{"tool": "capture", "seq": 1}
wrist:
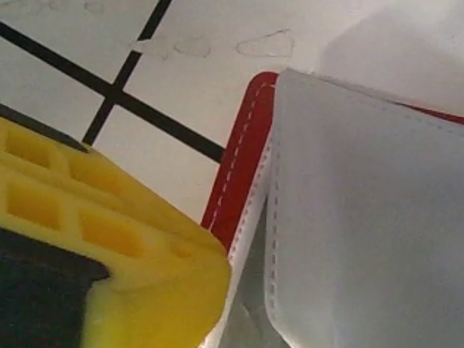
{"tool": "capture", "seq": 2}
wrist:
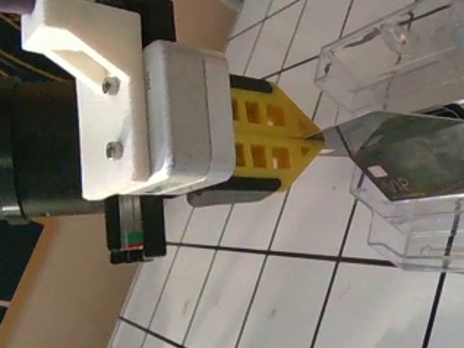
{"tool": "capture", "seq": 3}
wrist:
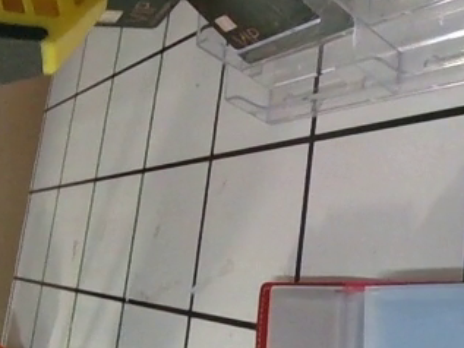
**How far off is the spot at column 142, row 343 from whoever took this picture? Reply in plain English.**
16.1 inches, roughly.

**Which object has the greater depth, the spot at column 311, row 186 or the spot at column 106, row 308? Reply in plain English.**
Probably the spot at column 106, row 308.

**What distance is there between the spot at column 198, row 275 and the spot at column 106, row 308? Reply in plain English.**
Roughly 5.4 inches in a straight line.

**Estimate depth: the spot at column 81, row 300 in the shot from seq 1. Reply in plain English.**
3.0 inches from the camera.

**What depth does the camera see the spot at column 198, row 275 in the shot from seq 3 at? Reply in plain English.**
That's 14.4 inches.

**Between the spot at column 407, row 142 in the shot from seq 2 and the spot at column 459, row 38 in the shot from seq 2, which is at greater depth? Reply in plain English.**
That would be the spot at column 407, row 142 in the shot from seq 2.

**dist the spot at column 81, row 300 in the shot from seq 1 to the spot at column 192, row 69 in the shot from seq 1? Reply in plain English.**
The distance is about 3.4 inches.

